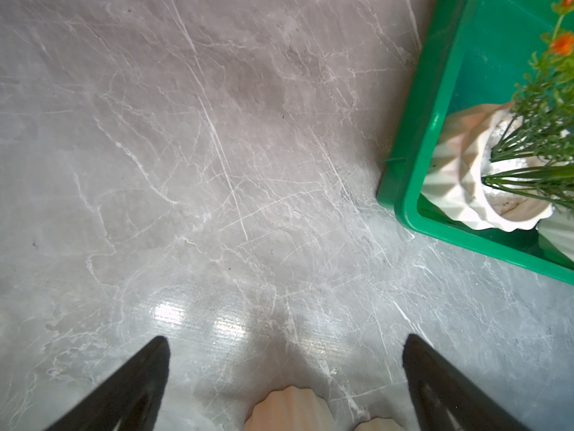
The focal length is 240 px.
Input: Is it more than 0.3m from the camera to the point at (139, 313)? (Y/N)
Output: N
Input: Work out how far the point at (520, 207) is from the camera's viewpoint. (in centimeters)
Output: Looks like 18cm.
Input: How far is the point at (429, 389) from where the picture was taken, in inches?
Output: Roughly 3in from the viewpoint.
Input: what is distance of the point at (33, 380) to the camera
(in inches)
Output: Its depth is about 8in.
